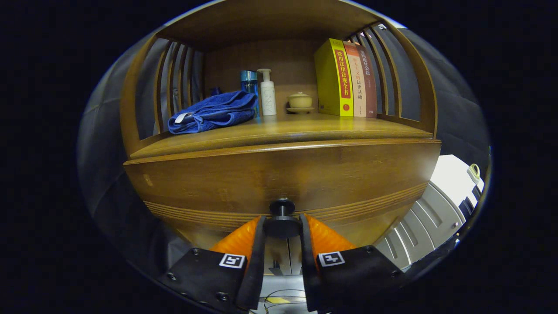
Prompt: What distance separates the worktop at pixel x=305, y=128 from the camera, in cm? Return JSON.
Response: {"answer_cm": 15.4}

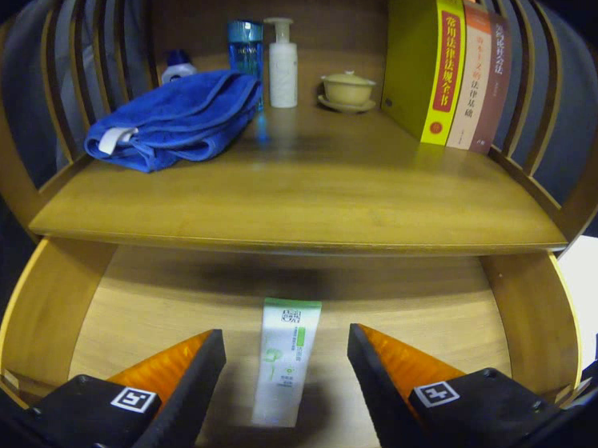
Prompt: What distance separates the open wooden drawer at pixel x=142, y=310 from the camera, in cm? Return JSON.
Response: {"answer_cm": 24.4}

